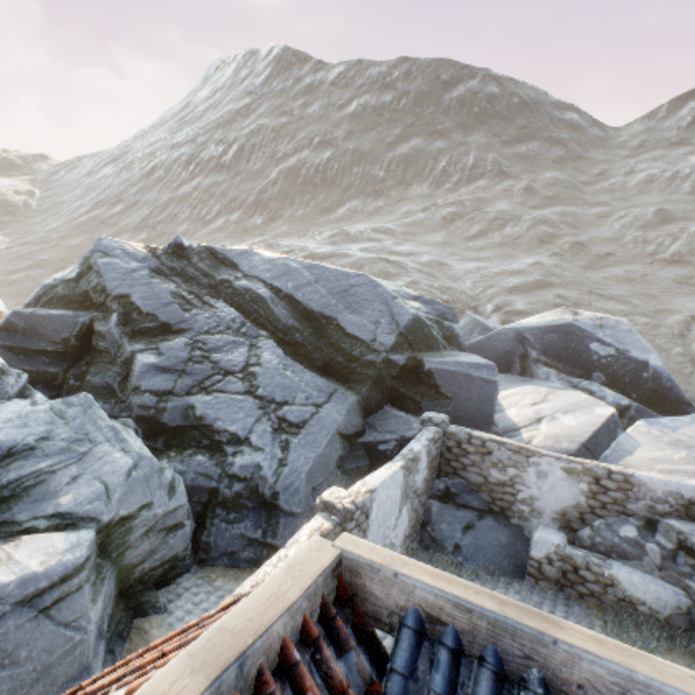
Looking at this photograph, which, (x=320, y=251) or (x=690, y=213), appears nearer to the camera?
(x=320, y=251)

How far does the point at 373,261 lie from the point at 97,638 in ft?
127

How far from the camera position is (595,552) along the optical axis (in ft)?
45.0

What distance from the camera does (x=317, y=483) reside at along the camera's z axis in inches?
523

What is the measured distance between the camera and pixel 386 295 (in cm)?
1928

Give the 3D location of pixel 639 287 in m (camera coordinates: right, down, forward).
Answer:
(25.13, -5.44, 49.41)

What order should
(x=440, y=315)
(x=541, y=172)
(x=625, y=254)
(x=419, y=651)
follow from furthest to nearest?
1. (x=541, y=172)
2. (x=625, y=254)
3. (x=440, y=315)
4. (x=419, y=651)

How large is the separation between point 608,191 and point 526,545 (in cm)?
7294

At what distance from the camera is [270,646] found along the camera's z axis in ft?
7.66

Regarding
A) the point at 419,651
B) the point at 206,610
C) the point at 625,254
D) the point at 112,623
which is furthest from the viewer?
the point at 625,254

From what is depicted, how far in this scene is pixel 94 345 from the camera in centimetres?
1623

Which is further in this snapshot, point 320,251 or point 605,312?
point 320,251

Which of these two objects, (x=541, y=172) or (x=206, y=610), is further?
(x=541, y=172)

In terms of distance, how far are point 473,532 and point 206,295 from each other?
10.8 meters

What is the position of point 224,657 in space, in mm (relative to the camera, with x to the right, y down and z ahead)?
(-494, 1214, 2109)

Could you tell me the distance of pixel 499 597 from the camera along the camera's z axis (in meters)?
2.76

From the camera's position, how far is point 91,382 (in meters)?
15.7

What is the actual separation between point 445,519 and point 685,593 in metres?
5.05

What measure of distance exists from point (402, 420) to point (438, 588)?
13903 mm

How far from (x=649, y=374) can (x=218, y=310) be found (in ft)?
53.1

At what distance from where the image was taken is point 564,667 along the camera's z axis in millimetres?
2523

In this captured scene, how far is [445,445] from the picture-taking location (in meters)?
15.0

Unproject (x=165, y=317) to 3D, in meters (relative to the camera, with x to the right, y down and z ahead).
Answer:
(-5.68, -0.95, 15.72)
